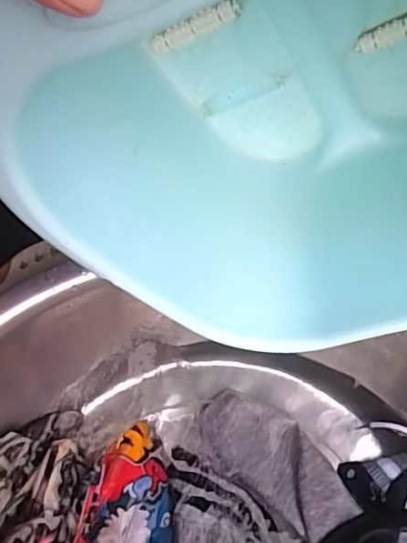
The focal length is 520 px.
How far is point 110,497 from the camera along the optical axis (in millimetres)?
559

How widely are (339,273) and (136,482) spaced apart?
302 mm

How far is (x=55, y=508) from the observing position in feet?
1.818

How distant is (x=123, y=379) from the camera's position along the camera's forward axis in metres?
0.621

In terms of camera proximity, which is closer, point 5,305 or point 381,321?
point 381,321

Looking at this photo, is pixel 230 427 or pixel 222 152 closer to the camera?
pixel 222 152

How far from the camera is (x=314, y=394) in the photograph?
0.615 metres

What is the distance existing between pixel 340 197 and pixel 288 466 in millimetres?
295

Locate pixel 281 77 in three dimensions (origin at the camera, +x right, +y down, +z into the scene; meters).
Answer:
(0.076, -0.186, 0.467)

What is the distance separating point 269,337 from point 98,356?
244 millimetres

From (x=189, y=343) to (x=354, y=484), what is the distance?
0.765 ft

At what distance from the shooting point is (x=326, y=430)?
0.598 metres

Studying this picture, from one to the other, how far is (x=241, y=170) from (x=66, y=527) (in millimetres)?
395

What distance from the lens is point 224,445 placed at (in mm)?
585

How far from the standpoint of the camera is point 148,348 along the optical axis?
2.007ft

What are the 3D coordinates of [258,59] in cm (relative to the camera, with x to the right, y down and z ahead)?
(5.2, -19.8, 45.4)

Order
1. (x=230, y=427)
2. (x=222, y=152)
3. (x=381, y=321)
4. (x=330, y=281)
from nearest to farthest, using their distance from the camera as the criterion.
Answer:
1. (x=381, y=321)
2. (x=330, y=281)
3. (x=222, y=152)
4. (x=230, y=427)

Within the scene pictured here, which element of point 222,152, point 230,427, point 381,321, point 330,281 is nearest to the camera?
point 381,321

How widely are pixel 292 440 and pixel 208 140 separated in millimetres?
337

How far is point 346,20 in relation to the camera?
0.410 metres

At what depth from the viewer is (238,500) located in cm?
56.3

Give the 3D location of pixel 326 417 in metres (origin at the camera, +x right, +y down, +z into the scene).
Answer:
(0.144, 0.162, 0.600)
